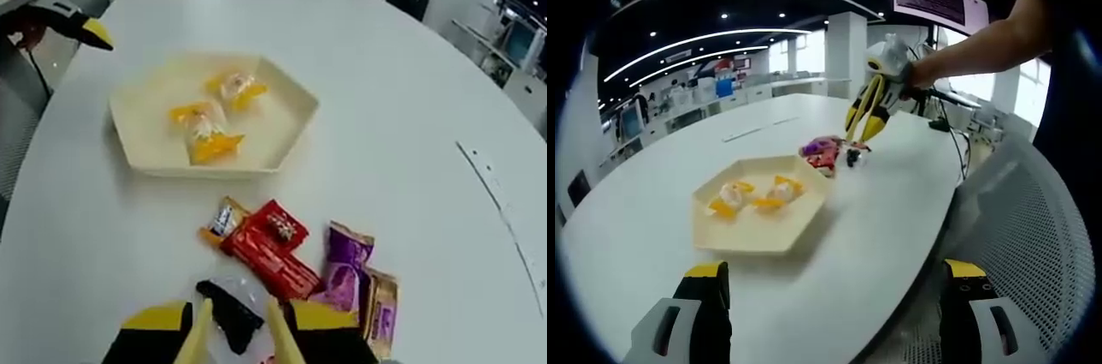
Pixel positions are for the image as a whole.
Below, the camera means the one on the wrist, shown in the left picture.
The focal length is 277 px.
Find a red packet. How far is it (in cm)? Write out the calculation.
Position in the image: (271, 252)
Edge pixels: (259, 277), (281, 250)
Size in pixels = √((281 − 259)² + (277 − 250)²) = 35 px
Physical size ≈ 2.4 cm
Depth = focal length × physical size / size in pixels = 277 × 2.4 / 35 = 19.0 cm
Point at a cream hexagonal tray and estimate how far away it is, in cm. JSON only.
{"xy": [140, 140], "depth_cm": 25.9}
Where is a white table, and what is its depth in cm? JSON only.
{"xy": [402, 101], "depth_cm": 37.0}
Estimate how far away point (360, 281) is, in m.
0.17
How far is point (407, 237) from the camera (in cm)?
22.0
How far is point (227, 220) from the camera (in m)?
0.21
